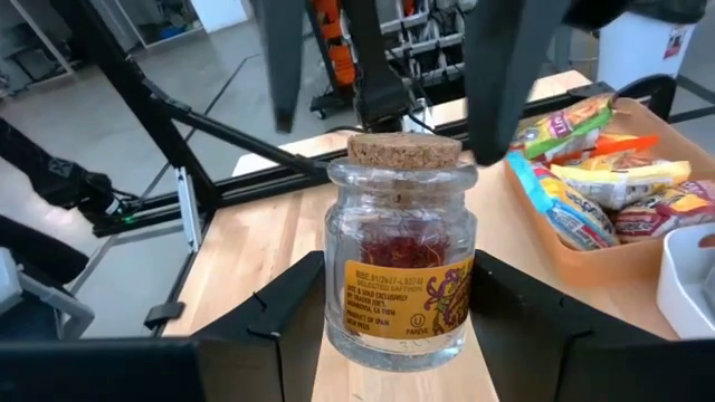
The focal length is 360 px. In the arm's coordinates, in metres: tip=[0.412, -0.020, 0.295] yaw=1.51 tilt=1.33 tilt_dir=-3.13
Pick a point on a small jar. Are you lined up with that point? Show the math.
Small jar: at (400, 223)
Where the gripper would land if lowered straight down: (393, 265)
Offset right in the image ≈ 0.006 m
Offset up in the image ≈ -0.013 m, after correcting for the viewing angle (in raw pixels, the point is above the landing spot)
Image right, in the arm's axes = (cos(yaw), sin(yaw)) = (cos(1.51), sin(1.51)) = (0.061, 0.998)
Image up, in the arm's axes = (-sin(yaw), cos(yaw)) = (-0.998, 0.061)
Move = offset right * image right + offset up * image up = 0.006 * (0.061, 0.998) + (-0.013) * (-0.998, 0.061) = (0.013, 0.005) m
Goal = tip + move = (0.412, -0.020) + (0.013, 0.005) = (0.425, -0.015) m
Distance to move = sqrt(0.013^2 + 0.005^2) = 0.014 m
Lined up (within 0.02 m)? 0.014 < 0.02, so yes
